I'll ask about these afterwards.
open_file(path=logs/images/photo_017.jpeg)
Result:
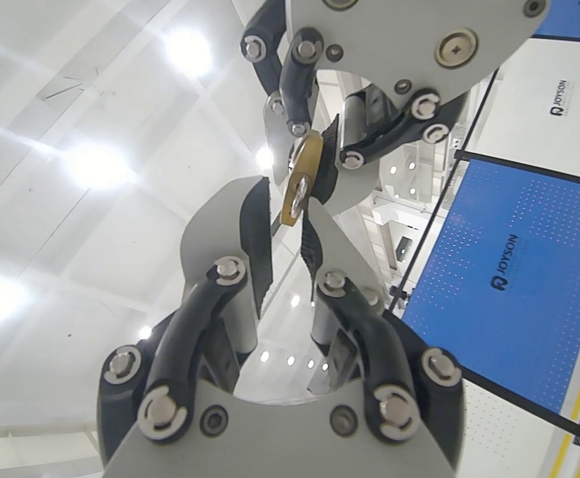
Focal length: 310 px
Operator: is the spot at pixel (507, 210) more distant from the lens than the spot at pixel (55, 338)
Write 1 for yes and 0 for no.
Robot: 0
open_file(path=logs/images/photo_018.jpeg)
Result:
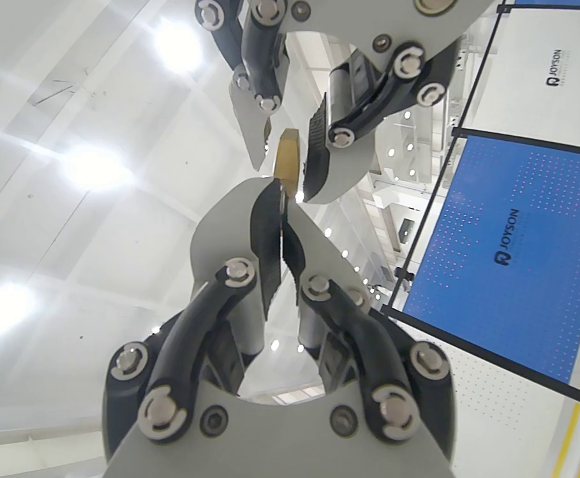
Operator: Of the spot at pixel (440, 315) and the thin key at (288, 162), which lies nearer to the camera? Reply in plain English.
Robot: Between the spot at pixel (440, 315) and the thin key at (288, 162), the lens is nearest to the thin key at (288, 162).
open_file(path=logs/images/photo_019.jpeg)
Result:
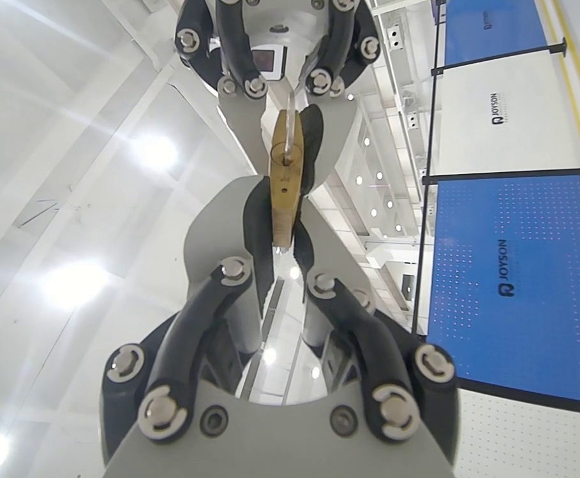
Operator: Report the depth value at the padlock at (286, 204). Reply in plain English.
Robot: From the look of it, the padlock at (286, 204) is 0.12m from the camera.
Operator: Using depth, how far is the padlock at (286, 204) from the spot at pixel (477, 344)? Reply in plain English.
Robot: Measured in 3D, the distance from the padlock at (286, 204) to the spot at pixel (477, 344) is 2.15m.
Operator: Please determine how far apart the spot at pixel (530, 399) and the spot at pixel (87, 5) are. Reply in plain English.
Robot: The estimated distance from the spot at pixel (87, 5) to the spot at pixel (530, 399) is 9.43m.
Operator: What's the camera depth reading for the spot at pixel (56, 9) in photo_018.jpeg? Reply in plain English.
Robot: The spot at pixel (56, 9) in photo_018.jpeg lies at roughly 2.11m from the camera.
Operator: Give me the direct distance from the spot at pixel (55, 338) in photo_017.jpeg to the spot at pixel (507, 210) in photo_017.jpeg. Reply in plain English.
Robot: The straight-line distance between the spot at pixel (55, 338) in photo_017.jpeg and the spot at pixel (507, 210) in photo_017.jpeg is 9.66m.
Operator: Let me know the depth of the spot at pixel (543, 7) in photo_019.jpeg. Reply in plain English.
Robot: The distance between the camera and the spot at pixel (543, 7) in photo_019.jpeg comes out to 2.79m.
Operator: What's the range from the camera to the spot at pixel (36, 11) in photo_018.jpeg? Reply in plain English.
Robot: The depth of the spot at pixel (36, 11) in photo_018.jpeg is 2.03m.
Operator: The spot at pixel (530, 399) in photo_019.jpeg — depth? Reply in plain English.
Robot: Along the camera's viewing axis, the spot at pixel (530, 399) in photo_019.jpeg is 1.61m out.
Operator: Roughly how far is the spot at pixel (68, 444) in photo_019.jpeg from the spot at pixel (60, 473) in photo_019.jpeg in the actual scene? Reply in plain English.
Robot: The Euclidean distance from the spot at pixel (68, 444) in photo_019.jpeg to the spot at pixel (60, 473) in photo_019.jpeg measures 0.62m.
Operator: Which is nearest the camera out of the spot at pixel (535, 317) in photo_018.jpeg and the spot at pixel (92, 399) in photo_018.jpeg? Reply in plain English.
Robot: In the comparison between the spot at pixel (535, 317) in photo_018.jpeg and the spot at pixel (92, 399) in photo_018.jpeg, the closer to the camera is the spot at pixel (535, 317) in photo_018.jpeg.
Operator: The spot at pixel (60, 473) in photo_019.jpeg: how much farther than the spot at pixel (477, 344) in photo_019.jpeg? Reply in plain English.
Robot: The spot at pixel (60, 473) in photo_019.jpeg sits deeper in the scene than the spot at pixel (477, 344) in photo_019.jpeg, by 4.87m.
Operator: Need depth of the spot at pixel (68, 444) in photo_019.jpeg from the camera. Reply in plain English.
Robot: From where the picture was taken, the spot at pixel (68, 444) in photo_019.jpeg is about 6.91m away.
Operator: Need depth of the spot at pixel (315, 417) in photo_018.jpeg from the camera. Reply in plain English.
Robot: The range from the camera to the spot at pixel (315, 417) in photo_018.jpeg is 0.07m.
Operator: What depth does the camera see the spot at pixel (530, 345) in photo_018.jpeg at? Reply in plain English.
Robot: The depth of the spot at pixel (530, 345) in photo_018.jpeg is 1.61m.
